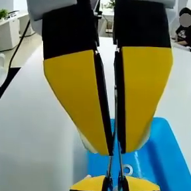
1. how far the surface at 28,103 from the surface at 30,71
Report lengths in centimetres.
15.9 centimetres
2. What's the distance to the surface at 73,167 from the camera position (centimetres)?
18.3 centimetres
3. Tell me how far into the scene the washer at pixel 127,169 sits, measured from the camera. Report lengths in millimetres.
178 millimetres
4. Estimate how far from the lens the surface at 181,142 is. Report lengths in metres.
0.218 metres
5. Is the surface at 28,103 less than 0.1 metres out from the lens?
no
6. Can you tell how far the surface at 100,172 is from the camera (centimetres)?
17.5 centimetres
